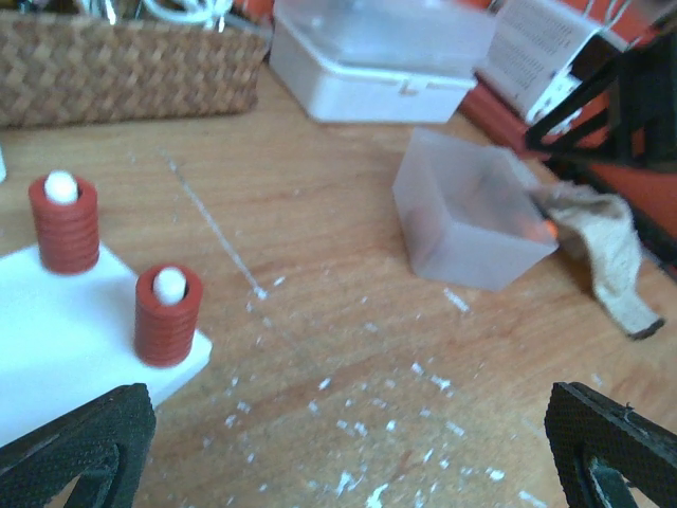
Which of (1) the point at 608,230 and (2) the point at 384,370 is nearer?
(2) the point at 384,370

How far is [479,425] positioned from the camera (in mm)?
282

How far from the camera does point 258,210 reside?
1.155 feet

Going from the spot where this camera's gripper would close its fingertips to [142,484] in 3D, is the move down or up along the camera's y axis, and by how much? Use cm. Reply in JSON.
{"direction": "down", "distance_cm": 7.3}

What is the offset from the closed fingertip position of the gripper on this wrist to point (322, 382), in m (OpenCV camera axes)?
(-0.016, 0.045, 0.168)

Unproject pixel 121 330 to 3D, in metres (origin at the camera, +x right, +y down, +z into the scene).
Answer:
(-0.123, 0.039, 0.225)

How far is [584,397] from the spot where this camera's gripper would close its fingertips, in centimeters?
4.9

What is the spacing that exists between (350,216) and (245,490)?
247 millimetres

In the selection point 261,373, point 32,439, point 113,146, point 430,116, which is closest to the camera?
point 32,439

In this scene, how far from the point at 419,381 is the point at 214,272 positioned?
0.538 feet

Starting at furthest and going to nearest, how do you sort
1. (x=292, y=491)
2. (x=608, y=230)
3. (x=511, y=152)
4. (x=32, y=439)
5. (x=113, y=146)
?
(x=511, y=152) → (x=608, y=230) → (x=113, y=146) → (x=292, y=491) → (x=32, y=439)

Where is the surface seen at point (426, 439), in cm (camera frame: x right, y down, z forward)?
(5.2, 11.5, 26.1)

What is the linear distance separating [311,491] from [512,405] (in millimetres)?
167

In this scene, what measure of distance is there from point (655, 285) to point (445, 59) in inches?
15.34

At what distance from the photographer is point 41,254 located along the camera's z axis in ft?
0.738

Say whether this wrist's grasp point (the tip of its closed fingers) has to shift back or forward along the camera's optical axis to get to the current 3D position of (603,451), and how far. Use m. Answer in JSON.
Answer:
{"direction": "back", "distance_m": 0.021}

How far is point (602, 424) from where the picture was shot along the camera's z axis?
7.4cm

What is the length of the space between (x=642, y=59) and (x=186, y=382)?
0.316 m

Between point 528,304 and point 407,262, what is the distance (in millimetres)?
128

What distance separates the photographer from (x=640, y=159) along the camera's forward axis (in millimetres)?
241

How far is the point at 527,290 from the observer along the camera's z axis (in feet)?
1.345

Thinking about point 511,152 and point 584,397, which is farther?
point 511,152

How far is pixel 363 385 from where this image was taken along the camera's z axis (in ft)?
0.893

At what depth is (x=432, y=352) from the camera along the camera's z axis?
0.313 meters

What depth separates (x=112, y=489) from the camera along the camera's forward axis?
82 mm

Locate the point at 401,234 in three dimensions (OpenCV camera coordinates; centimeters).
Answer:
(5.4, -2.4, 40.0)

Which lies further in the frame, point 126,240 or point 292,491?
point 126,240
